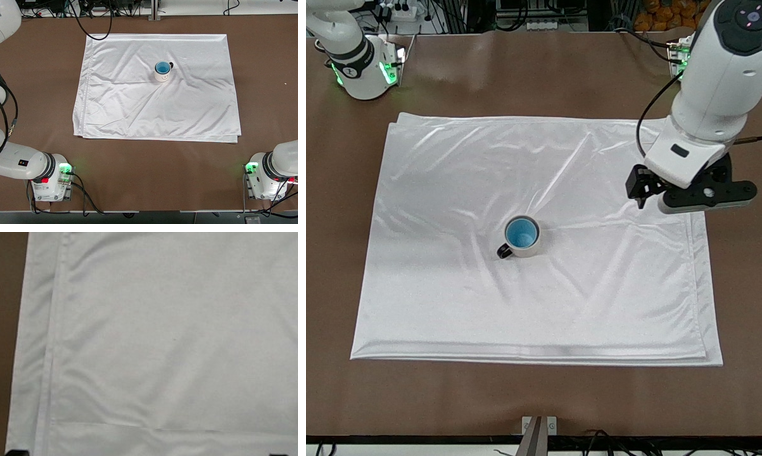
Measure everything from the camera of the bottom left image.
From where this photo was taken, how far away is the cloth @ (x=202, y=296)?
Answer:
53.2 centimeters
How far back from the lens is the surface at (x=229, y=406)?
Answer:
54.1 centimeters
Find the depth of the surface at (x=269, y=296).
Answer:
52.3 centimeters
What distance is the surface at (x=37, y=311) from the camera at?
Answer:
55.7 centimeters
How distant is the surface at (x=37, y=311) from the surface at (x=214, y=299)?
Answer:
24.0 centimeters
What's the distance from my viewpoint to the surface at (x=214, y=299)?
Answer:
53.1 centimeters
